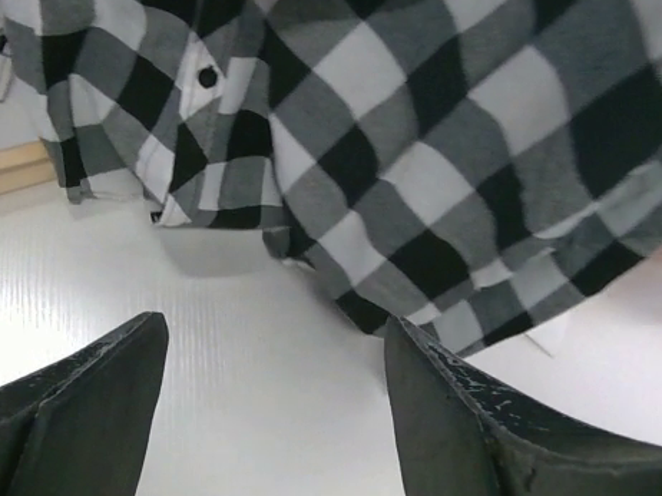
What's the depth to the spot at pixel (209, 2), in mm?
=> 306
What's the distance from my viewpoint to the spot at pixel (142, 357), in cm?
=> 12.8
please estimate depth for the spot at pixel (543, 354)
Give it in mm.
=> 542
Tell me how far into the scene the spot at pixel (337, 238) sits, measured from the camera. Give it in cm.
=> 37.3
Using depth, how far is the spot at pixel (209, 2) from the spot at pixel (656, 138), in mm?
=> 231
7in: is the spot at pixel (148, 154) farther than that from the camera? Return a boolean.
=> True
